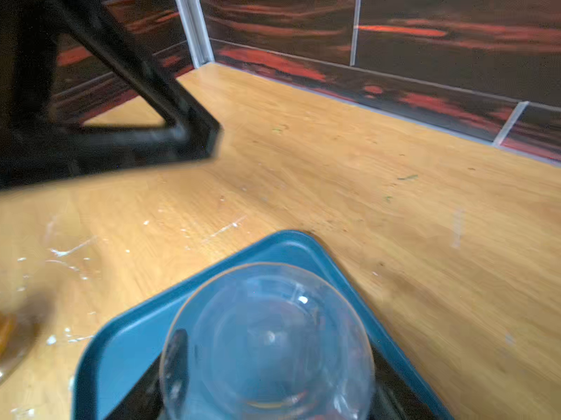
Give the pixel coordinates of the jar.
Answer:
[267, 345]

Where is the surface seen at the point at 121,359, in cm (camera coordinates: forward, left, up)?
(18.3, 13.0, -11.4)

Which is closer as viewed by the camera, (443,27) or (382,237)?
(382,237)

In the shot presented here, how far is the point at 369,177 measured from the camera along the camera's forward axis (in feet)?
0.98

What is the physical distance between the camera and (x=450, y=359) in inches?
6.94

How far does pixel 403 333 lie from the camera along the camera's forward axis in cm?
18.8

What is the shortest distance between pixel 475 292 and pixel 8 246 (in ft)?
1.65

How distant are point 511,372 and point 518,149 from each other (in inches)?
10.73

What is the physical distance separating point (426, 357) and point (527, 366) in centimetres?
6.2

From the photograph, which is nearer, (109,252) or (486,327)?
(486,327)

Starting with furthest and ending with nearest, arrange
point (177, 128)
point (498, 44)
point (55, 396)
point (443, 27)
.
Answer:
1. point (443, 27)
2. point (498, 44)
3. point (55, 396)
4. point (177, 128)

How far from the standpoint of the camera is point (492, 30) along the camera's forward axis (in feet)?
0.90

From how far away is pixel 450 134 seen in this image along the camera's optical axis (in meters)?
0.34

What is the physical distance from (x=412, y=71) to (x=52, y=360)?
0.51 m

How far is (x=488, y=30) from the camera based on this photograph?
0.28 meters

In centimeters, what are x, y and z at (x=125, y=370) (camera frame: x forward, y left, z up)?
(17.8, 12.3, -11.9)

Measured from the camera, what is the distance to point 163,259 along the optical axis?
0.796 ft

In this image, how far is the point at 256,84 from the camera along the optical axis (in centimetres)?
50.0
